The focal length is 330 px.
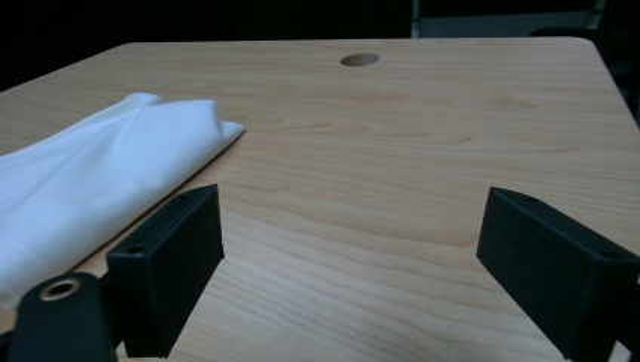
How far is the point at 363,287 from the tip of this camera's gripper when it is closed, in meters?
0.069

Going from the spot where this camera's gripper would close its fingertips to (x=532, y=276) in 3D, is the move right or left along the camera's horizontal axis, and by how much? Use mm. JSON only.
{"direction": "right", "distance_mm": 42}

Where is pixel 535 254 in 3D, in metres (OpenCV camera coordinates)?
(0.051, 0.017, 0.077)

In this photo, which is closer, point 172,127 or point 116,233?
point 116,233

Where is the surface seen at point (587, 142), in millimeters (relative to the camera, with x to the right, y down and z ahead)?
(187, -26, 226)

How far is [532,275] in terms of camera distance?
0.078 meters

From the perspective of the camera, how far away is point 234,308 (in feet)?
0.532

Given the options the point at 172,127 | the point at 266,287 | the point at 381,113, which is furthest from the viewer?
the point at 381,113

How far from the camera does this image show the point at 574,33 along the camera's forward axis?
1038mm

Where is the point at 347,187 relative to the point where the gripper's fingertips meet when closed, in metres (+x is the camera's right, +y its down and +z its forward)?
(0.010, -0.002, 0.110)

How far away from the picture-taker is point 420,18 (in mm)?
1728

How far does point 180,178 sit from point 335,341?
6.48 inches

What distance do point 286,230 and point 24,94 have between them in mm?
549

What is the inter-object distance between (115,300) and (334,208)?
6.02 inches

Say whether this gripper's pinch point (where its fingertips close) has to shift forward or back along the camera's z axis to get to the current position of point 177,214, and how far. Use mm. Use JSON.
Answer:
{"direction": "back", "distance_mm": 35}

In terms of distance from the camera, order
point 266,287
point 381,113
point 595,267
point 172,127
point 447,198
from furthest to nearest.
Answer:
point 381,113 → point 172,127 → point 447,198 → point 266,287 → point 595,267

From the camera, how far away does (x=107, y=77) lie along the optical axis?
0.512 meters

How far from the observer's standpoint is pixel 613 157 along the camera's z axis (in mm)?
211

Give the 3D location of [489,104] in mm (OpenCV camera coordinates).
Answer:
(149, -66, 285)

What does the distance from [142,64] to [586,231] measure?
62.9cm

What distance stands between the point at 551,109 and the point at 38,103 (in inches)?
24.24

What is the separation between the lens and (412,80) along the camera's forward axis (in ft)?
1.135

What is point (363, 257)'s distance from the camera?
0.176 metres

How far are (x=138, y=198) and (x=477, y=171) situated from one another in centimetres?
22.8

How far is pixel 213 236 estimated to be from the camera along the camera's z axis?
9.1cm

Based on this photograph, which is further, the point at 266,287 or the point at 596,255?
the point at 266,287
